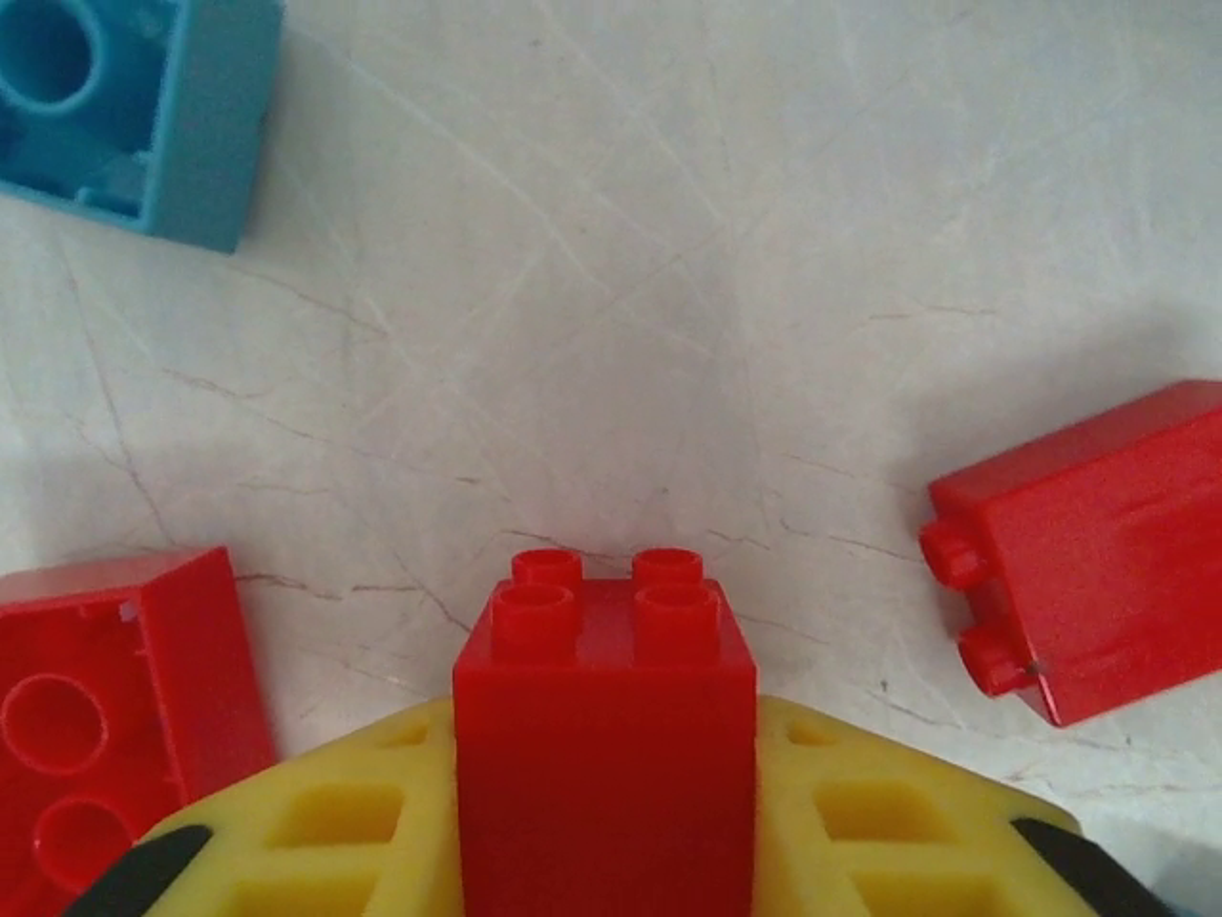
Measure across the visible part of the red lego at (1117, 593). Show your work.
Real span ≈ 3.4 cm
Edge pixels: (1059, 433), (1154, 693)
Span in the image = √((1154 - 1059)² + (693 - 433)²) = 277 px
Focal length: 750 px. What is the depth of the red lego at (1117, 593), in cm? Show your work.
Depth = focal length · real span / span in the image = 750 · 3.4 / 277 = 9.2 cm
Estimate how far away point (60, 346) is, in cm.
10.4
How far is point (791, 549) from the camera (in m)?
0.11
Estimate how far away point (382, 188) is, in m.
0.10
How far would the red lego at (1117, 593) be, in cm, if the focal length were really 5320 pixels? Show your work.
Depth = focal length · real span / span in the image = 5320 · 3.4 / 277 = 65.3 cm
